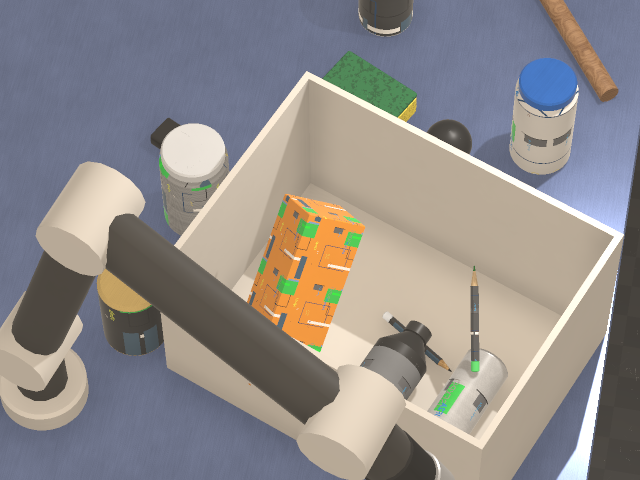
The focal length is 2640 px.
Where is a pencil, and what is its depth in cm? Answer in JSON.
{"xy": [474, 323], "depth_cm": 290.7}
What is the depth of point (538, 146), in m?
3.055
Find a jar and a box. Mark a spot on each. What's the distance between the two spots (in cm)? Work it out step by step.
Jar: at (543, 116), depth ≈ 300.0 cm
Box: at (306, 267), depth ≈ 286.4 cm
Gap across the image ≈ 31.8 cm
Depth gap = 300.0 − 286.4 = 13.6 cm
Straight-line distance = √(gap across the image² + depth gap²) = √(31.8² + 13.6²) = 34.6 cm
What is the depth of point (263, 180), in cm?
294.7
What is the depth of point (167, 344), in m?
2.932
